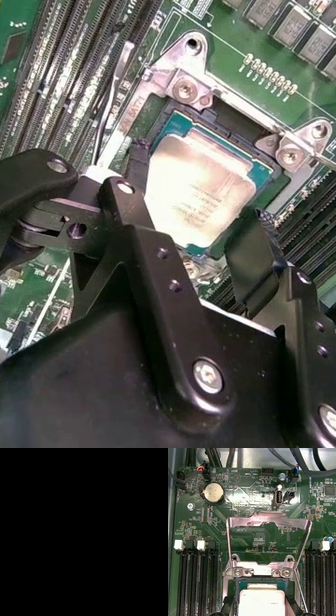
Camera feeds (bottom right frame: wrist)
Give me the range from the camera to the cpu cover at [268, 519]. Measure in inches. 6.7 in
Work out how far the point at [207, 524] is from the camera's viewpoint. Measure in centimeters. 16.7 cm
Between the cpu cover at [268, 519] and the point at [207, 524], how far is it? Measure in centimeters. 6.3 cm
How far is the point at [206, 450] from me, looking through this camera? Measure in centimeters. 18.8 cm
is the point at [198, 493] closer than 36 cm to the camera yep
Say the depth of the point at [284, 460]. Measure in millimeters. 139 mm
